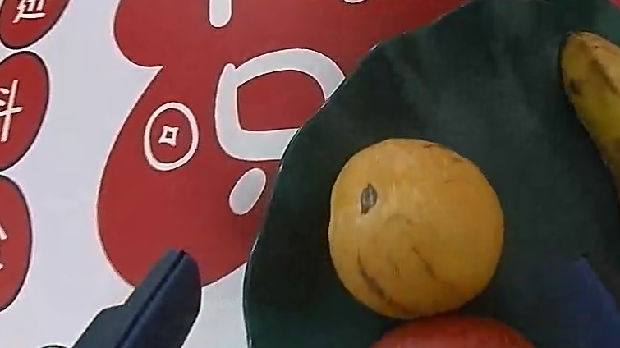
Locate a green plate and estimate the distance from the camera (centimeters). (464,57), 18.7 cm
